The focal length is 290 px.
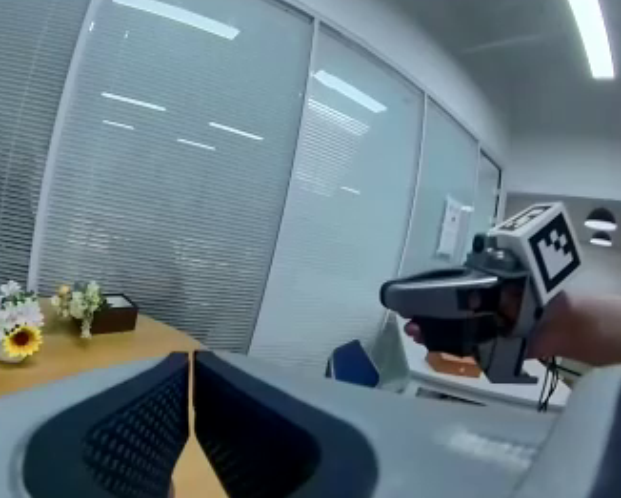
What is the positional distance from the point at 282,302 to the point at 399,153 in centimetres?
135.2

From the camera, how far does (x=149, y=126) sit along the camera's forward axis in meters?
1.00

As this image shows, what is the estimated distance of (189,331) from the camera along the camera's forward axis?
1.32 m

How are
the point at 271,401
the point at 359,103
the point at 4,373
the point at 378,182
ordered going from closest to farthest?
the point at 271,401 < the point at 4,373 < the point at 359,103 < the point at 378,182

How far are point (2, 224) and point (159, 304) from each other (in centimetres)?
77.7

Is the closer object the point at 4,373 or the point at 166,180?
the point at 4,373

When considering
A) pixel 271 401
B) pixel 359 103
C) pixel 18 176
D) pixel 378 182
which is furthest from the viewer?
pixel 378 182

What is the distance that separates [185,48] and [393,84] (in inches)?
60.81

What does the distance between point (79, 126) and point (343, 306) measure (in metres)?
1.84

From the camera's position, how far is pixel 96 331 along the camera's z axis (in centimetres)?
75.2

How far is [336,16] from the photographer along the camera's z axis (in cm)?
158.0

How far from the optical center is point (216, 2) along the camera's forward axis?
3.509 ft

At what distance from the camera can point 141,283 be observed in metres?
1.12

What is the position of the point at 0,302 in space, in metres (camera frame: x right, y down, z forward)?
(-0.720, 0.163, 0.427)

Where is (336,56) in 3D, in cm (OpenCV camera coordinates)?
(23.1, -115.7, 161.5)

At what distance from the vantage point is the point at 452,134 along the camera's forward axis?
8.789ft

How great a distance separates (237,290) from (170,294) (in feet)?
1.15

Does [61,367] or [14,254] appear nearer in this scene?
[61,367]

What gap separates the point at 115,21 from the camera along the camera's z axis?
2.595 feet

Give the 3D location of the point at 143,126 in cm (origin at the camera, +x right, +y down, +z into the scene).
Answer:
(-66.2, -51.3, 98.0)

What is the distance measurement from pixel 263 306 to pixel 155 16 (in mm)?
1558

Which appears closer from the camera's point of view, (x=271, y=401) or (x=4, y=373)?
(x=271, y=401)

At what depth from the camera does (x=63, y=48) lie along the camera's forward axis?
0.69 m
